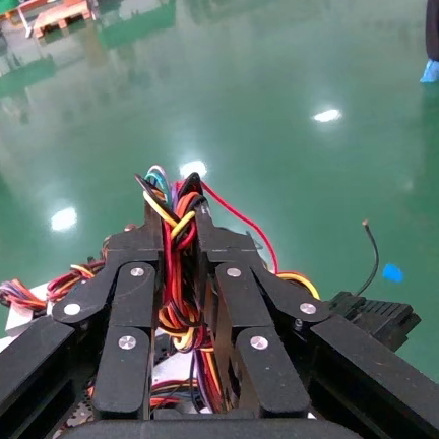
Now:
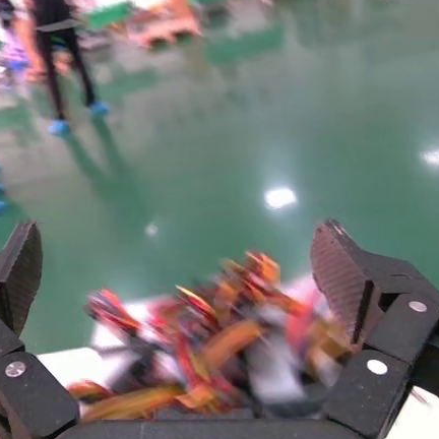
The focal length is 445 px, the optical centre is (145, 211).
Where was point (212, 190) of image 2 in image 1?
[123, 172]
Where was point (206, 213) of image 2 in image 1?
[120, 196]
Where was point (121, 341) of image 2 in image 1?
[26, 320]
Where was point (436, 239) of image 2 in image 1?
[322, 190]
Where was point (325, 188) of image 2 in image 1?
[225, 157]
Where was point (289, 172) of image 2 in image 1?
[192, 146]
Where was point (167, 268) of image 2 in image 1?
[89, 254]
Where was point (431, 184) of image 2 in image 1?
[314, 142]
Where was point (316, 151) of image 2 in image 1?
[214, 123]
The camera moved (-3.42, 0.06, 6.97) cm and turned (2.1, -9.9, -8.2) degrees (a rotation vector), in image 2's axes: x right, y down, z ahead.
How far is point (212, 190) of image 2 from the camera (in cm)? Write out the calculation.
In image 1: (123, 172)
Lens distortion: small
With the camera's turn undone = (123, 172) rotated by (-2.1, 9.9, 8.2) degrees = (205, 191)
Shift in x = 205 - 212 = -7 px, too small to triangulate
Depth ≈ 254.8 cm
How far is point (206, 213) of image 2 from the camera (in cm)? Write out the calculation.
In image 1: (120, 196)
Lens distortion: small
With the camera's turn undone = (120, 196) rotated by (-2.1, 9.9, 8.2) degrees = (198, 214)
Shift in x = 198 - 206 = -8 px, too small to triangulate
Depth ≈ 236.2 cm
